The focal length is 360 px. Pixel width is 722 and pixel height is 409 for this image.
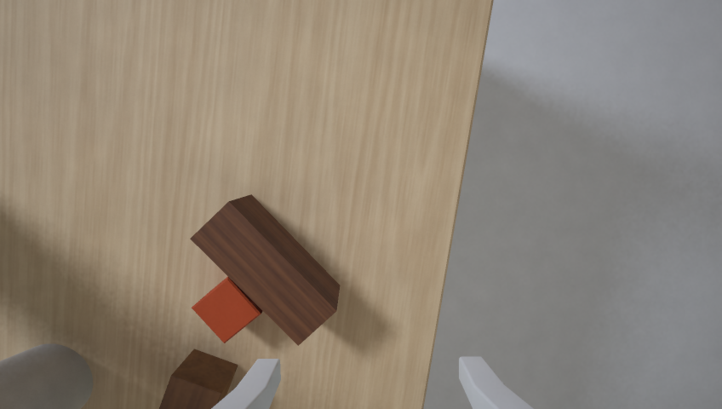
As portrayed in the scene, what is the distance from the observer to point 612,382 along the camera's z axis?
3.539 ft

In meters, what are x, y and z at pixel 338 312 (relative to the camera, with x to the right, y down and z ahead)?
(-0.016, 0.078, 0.262)

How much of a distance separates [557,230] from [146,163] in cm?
105.2

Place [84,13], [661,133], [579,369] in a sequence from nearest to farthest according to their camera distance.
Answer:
[84,13]
[661,133]
[579,369]

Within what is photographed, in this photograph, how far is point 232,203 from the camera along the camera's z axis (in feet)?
0.684

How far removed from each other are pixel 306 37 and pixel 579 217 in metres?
1.028

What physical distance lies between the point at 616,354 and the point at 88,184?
4.377ft

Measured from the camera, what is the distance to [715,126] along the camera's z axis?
0.994 meters

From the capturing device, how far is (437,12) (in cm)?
23.9

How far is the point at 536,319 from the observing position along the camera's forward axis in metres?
1.052

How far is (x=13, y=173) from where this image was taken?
24.8 cm

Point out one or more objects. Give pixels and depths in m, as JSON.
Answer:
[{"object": "cube", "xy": [198, 382], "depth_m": 0.234}, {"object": "block", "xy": [270, 267], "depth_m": 0.211}]

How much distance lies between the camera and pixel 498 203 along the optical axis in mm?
1011

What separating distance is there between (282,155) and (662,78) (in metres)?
1.178

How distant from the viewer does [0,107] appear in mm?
242

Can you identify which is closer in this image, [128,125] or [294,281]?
[294,281]

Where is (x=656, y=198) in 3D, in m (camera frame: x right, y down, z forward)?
(0.831, -0.018, 1.015)

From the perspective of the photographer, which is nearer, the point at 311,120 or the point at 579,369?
the point at 311,120
